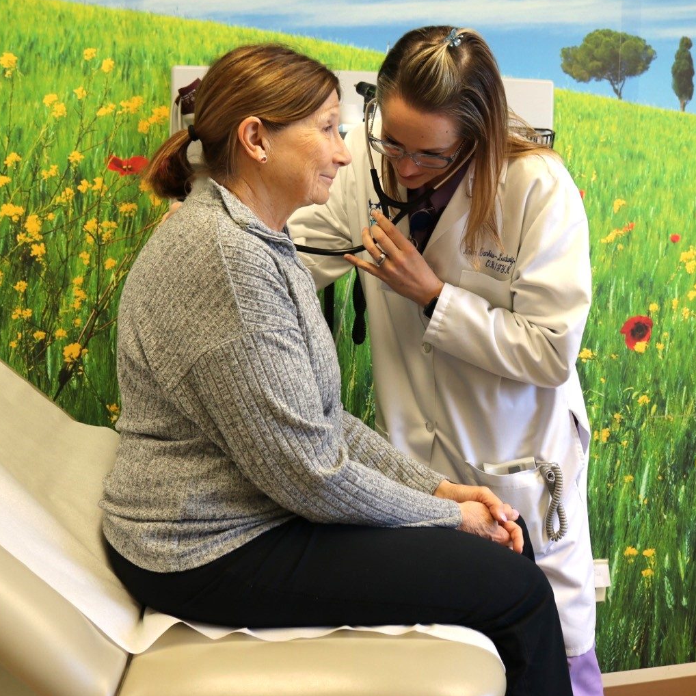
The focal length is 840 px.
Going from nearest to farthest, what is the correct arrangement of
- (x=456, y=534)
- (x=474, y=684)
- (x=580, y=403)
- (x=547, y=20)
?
1. (x=474, y=684)
2. (x=456, y=534)
3. (x=580, y=403)
4. (x=547, y=20)

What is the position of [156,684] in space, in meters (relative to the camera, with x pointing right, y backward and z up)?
(-0.23, -1.03, -0.41)

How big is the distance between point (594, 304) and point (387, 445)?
99 cm

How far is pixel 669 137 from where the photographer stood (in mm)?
2269

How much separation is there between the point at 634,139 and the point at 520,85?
417 millimetres

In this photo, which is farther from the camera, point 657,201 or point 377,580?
point 657,201

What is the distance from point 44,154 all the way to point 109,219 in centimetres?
19

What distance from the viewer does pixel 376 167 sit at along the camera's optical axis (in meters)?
1.70

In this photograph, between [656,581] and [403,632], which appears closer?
[403,632]

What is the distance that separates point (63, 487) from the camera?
1.37 metres

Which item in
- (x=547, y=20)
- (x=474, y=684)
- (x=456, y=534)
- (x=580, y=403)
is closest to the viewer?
(x=474, y=684)

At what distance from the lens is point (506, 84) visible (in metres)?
1.98

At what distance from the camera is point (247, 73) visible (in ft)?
4.22

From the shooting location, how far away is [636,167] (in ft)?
7.35

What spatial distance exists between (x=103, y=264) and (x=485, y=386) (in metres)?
0.89

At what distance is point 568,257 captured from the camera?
1521 millimetres

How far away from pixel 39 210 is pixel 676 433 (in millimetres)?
1755

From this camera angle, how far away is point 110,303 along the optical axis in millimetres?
1889

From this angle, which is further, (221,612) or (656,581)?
(656,581)

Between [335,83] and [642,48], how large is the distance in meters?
1.24

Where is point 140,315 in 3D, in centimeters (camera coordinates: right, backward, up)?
(-30, -121, 5)

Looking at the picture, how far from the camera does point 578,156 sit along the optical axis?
219cm

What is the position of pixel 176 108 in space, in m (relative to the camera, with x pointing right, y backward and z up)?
(-0.36, -1.76, 0.50)
